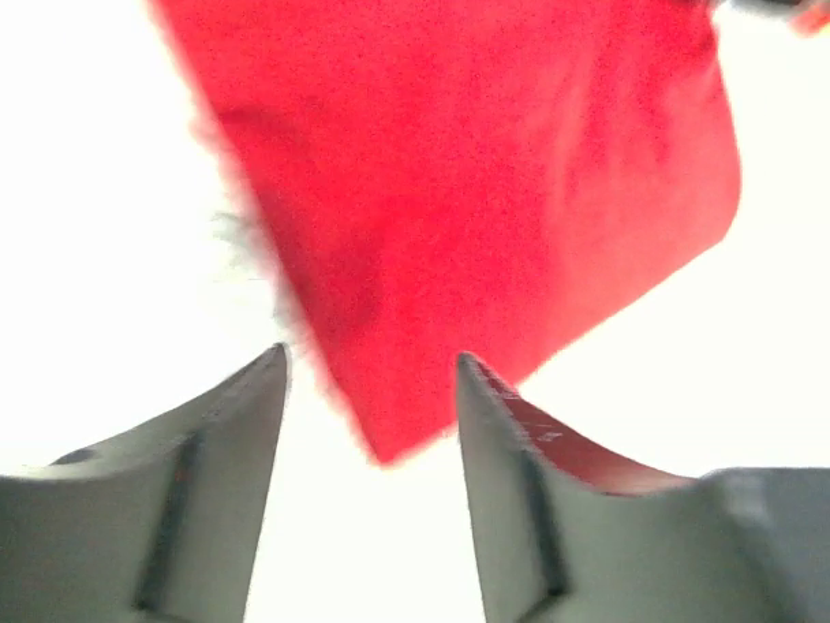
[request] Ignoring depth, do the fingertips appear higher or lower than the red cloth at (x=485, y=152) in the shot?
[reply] The fingertips are lower in the shot.
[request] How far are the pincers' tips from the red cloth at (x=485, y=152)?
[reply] 14 centimeters in a straight line.
